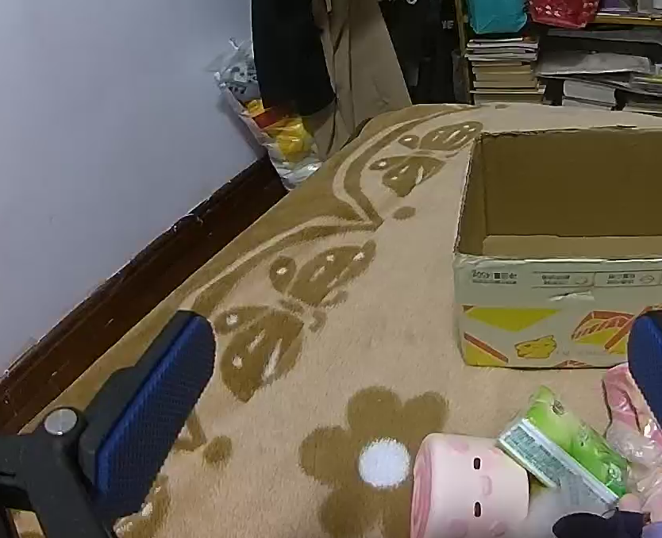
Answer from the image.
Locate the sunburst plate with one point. I don't see the sunburst plate anywhere in the frame.
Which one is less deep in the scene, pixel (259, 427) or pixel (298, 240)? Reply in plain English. Between pixel (259, 427) and pixel (298, 240), the one more in the foreground is pixel (259, 427).
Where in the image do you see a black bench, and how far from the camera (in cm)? I can't spot any black bench.
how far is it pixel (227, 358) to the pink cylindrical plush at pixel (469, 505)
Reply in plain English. The real-world distance between pixel (227, 358) and the pink cylindrical plush at pixel (469, 505) is approximately 25.6 centimetres.
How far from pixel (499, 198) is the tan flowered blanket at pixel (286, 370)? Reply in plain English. Measured point to point, the tan flowered blanket at pixel (286, 370) and pixel (499, 198) are 22.4 centimetres apart.
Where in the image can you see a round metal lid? I don't see the round metal lid anywhere in the frame.
